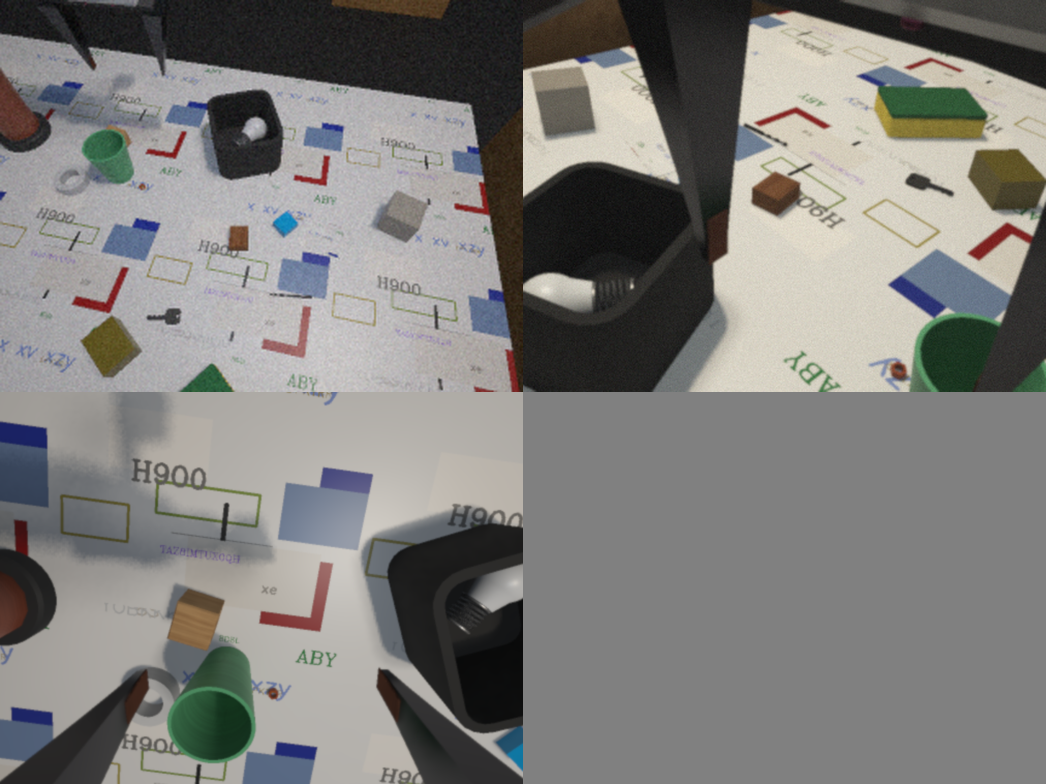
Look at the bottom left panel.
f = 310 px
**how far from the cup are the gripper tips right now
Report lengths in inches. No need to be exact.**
I estimate 7 inches.

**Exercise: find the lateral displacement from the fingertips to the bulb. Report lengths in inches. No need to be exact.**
Something like 7 inches to the right.

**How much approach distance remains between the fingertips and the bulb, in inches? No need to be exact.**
Approximately 4 inches.

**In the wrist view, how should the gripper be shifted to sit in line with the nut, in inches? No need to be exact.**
Shift it 0 inches to the right and 5 inches down.

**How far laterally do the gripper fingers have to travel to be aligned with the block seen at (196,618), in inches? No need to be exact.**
Should be 2 inches to the left.

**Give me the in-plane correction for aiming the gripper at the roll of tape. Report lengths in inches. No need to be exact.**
Approximately 4 inches to the left and 4 inches down.

